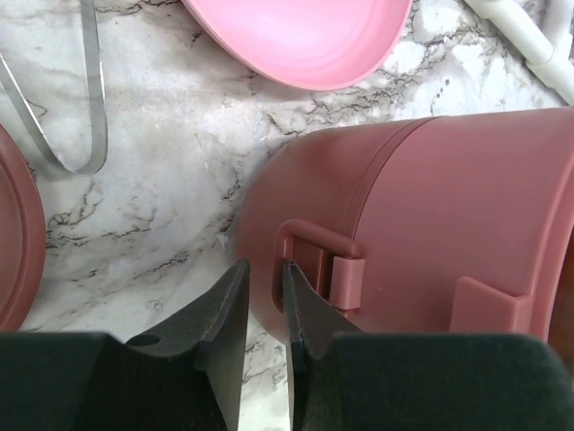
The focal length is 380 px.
Question: Tell me whether point x=398, y=78 is closer to the camera than point x=238, y=174. Reply YES or NO.
Answer: NO.

Question: Now find how far point x=291, y=138 is from point x=234, y=295. No need to be exact.
Answer: 157 mm.

Question: Camera-to-point x=101, y=240 range? No need to be exact.
Answer: 181 mm.

Question: How much distance separates the camera from point x=237, y=10? No need to be exact.
Answer: 207 mm.

Question: What depth does the camera see point x=291, y=138 at? No need to be exact.
Answer: 247 mm.

Question: Depth estimate for point x=234, y=295, please. No need to be exact.
Answer: 108 mm.

